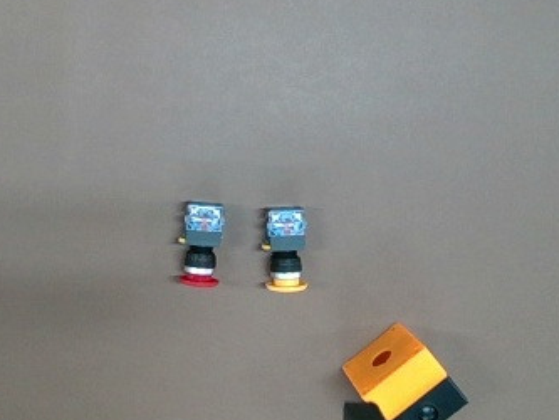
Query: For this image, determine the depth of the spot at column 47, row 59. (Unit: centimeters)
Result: The spot at column 47, row 59 sits about 57.7cm away.
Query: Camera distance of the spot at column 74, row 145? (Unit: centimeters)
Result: Approximately 59.2cm.
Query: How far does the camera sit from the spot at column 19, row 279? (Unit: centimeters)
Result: Maybe 60.0cm.
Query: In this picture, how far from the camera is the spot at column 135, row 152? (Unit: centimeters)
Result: Its depth is about 60.1cm.
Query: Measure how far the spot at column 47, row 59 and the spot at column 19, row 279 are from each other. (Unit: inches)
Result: It comes to 8.3in.
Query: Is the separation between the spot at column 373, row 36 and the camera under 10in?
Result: no
